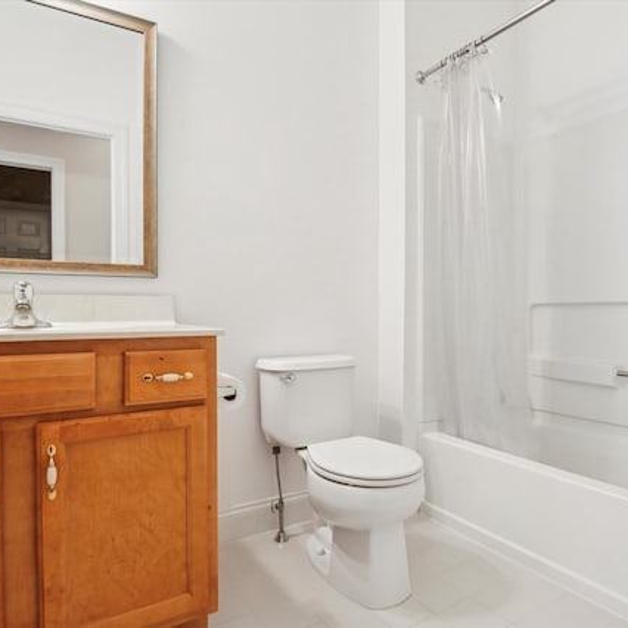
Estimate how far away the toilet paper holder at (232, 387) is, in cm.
154.3
